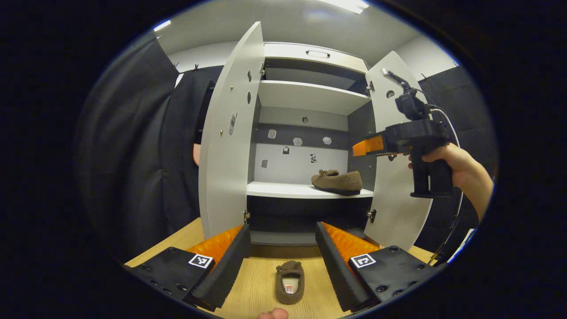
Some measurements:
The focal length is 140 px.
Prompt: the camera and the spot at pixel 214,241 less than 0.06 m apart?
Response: No

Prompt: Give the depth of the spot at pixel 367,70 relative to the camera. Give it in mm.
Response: The camera is 428 mm from the spot at pixel 367,70.

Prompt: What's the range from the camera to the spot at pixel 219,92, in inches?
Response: Somewhere near 6.7 in.

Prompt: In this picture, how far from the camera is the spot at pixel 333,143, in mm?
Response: I'd say 719 mm.

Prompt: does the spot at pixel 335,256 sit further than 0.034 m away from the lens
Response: Yes

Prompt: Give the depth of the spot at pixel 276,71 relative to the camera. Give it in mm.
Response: Roughly 543 mm from the viewpoint.

